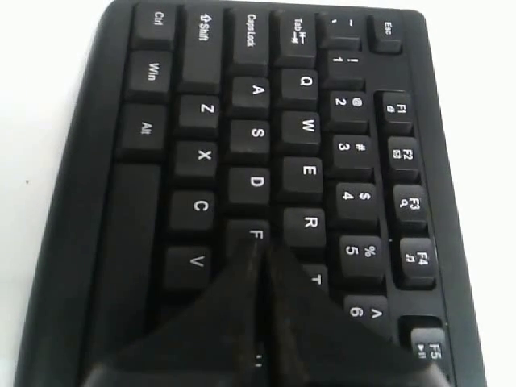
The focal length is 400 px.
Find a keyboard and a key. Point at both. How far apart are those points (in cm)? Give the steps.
Keyboard: at (231, 121), depth ~ 14.6 cm
Key: at (199, 78), depth ~ 15.1 cm
Difference across the image ~ 2.1 cm
Depth difference = 15.1 - 14.6 = 0.5 cm
Total distance = sqrt(difference across the image**2 + depth difference**2) = sqrt(2.1**2 + 0.5**2) = 2.2 cm
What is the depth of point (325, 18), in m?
0.165
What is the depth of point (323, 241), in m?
0.133
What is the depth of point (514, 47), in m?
0.194
